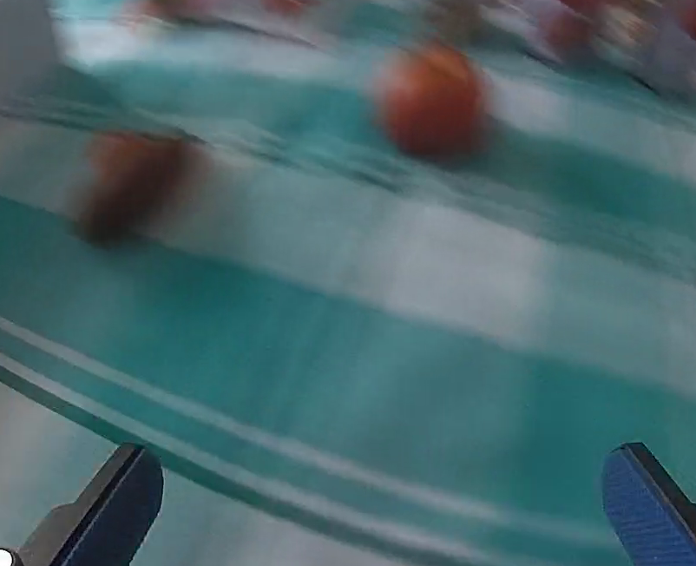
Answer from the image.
the surface at (159, 211) z distance from camera = 27.2 cm
the surface at (353, 476) observed depth = 18.1 cm
foreground pick, the surface at (639, 75) vs the surface at (167, 112) = the surface at (167, 112)
viewer distance to the surface at (412, 104) = 27.6 cm
